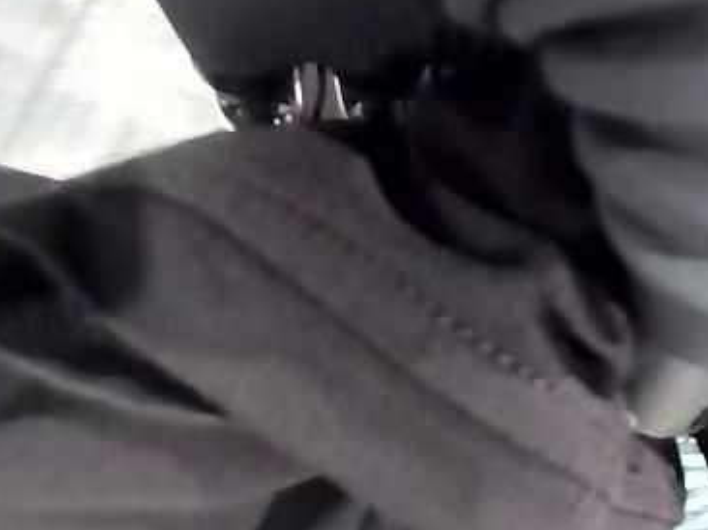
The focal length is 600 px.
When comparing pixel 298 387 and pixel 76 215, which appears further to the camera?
pixel 76 215

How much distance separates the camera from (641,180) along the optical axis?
0.08m

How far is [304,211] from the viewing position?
89 millimetres

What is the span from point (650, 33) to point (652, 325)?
1.32 inches

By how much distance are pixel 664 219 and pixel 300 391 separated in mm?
56

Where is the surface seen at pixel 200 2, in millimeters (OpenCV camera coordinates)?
(-20, -34, 88)

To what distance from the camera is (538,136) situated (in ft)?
0.21

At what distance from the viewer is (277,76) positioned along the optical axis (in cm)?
9.8

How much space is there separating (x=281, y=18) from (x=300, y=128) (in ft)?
0.04

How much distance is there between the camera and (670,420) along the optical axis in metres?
0.07

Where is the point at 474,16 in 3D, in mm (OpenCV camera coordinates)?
(14, -29, 72)

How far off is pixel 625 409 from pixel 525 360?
1.4 centimetres

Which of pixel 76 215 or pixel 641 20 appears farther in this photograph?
pixel 76 215

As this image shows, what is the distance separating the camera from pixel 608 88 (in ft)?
0.23

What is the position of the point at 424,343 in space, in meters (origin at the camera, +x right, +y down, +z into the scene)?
(0.010, 0.011, 0.081)

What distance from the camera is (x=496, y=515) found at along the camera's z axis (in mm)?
68

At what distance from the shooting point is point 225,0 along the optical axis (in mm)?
84

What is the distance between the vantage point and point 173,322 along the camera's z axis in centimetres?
7.5

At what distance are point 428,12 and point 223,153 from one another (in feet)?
0.11

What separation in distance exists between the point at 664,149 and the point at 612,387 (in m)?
0.04
